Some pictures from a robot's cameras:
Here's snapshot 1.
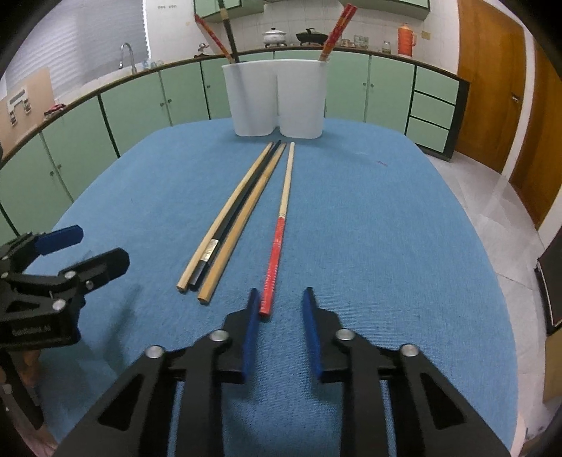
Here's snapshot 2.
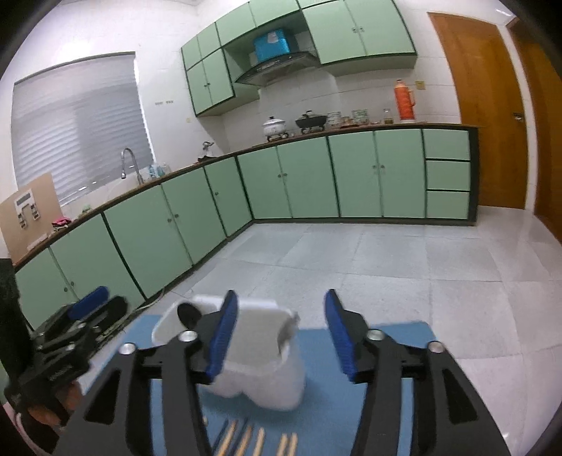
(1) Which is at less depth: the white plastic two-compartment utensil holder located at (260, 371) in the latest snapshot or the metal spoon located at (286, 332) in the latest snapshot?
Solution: The white plastic two-compartment utensil holder.
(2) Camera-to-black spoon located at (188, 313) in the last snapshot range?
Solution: 0.224 m.
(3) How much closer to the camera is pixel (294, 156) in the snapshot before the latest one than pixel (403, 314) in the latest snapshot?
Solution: 0.550 m.
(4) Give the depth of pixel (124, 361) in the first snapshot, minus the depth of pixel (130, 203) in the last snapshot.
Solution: -1.037 m.
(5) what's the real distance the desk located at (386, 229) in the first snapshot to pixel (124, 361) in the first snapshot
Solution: 0.219 m.
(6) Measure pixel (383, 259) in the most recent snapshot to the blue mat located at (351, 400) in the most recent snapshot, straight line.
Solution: 1.147 m.
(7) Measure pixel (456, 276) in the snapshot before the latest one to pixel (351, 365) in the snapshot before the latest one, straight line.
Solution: 0.133 m.
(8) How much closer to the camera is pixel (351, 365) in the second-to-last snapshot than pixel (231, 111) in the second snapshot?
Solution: 2.223 m.
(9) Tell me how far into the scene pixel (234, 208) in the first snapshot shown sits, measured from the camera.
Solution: 0.182 m.
